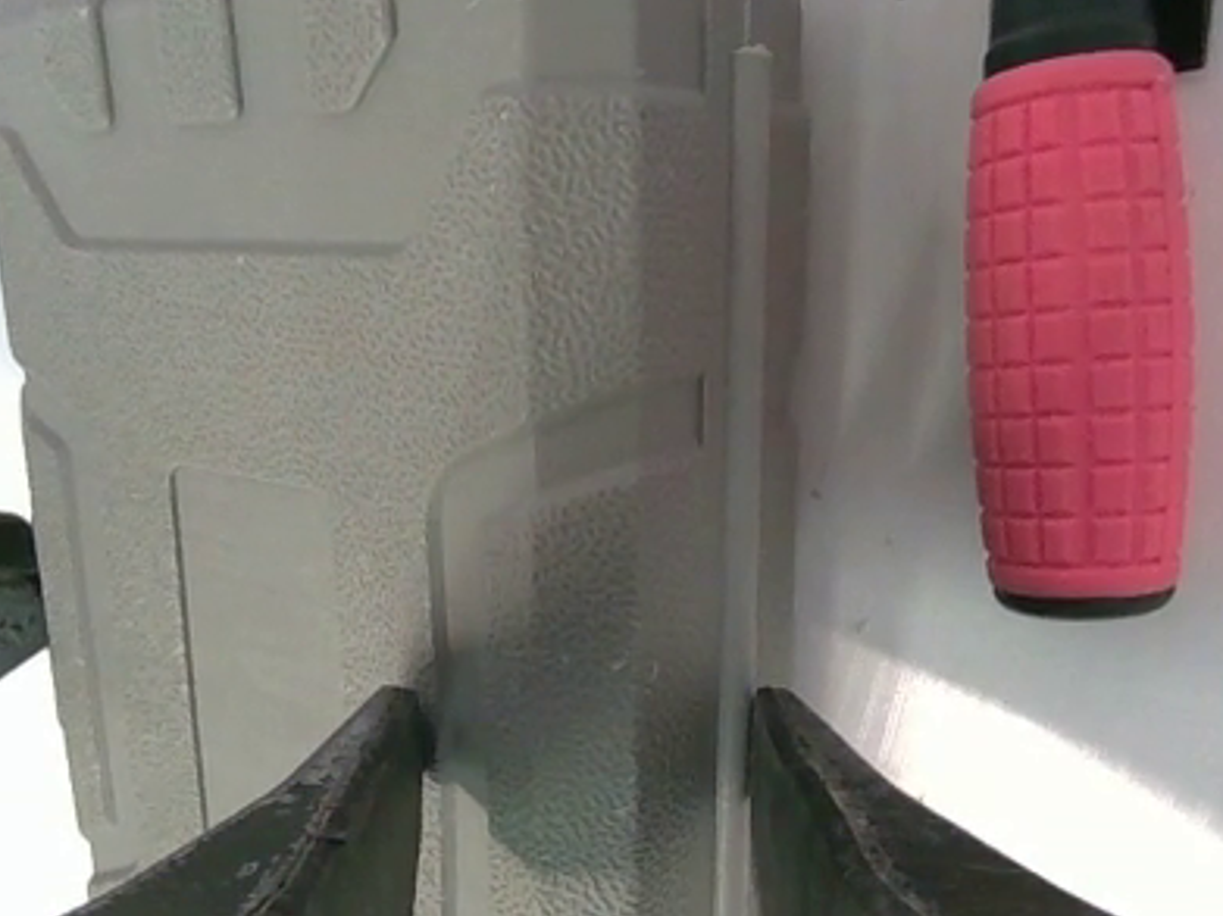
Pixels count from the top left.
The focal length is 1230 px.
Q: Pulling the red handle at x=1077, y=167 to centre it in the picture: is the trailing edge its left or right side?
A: right
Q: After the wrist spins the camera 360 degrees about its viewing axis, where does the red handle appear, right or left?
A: right
